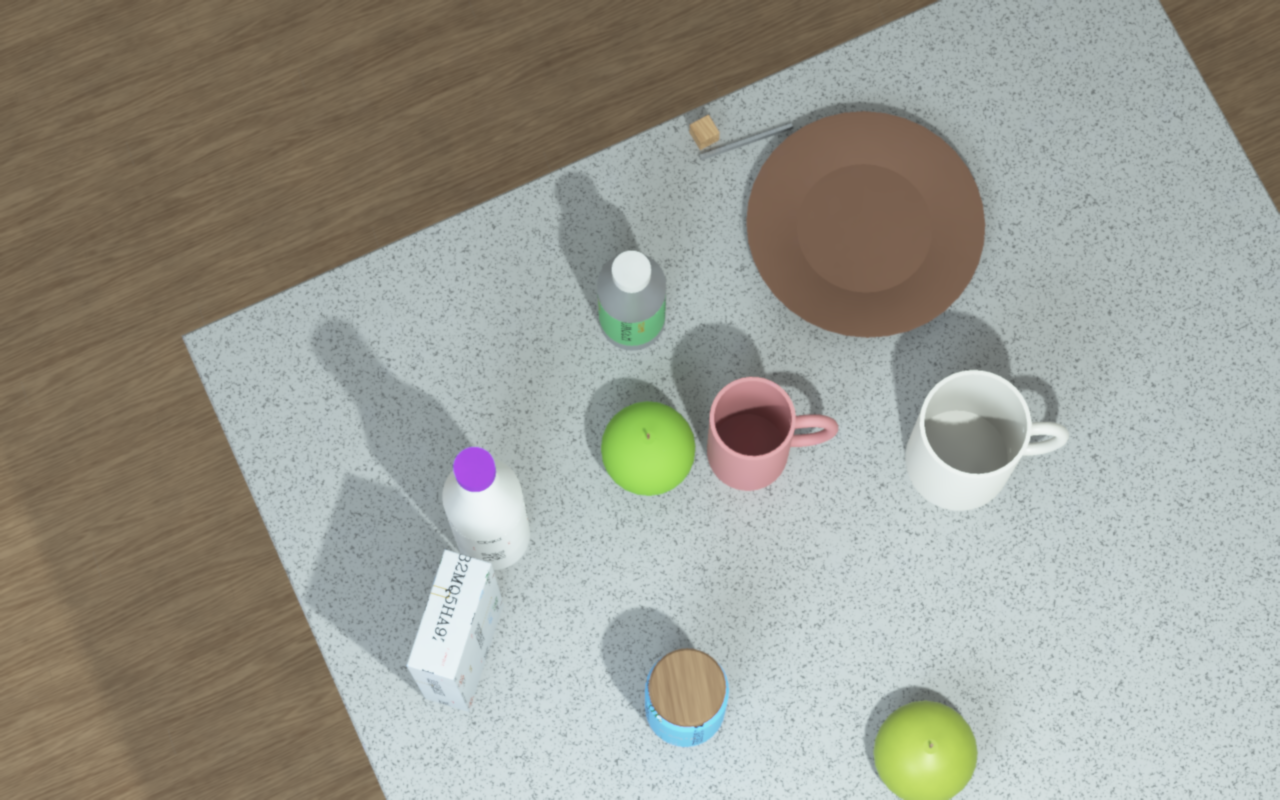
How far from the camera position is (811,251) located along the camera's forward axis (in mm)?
2111

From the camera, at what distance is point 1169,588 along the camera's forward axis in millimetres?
2041

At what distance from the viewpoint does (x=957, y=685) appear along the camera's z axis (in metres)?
2.02

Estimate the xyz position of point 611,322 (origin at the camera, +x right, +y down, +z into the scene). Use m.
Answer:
(-0.023, -0.062, 2.034)

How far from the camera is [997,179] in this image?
213.1 centimetres

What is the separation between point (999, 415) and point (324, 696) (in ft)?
3.53

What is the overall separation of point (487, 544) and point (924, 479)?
352 millimetres

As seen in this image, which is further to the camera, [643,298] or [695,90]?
[695,90]

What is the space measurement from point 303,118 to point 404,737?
1193mm

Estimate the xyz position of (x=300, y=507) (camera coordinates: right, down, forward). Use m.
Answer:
(-0.274, 0.087, 2.060)

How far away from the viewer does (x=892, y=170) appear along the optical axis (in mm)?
2129

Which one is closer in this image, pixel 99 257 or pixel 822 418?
pixel 822 418

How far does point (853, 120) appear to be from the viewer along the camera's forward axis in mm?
2129

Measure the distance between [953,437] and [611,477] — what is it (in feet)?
0.92

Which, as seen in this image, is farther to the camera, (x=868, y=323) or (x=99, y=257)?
(x=99, y=257)

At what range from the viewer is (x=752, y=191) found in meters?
2.11

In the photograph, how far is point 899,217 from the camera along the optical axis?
2.12m
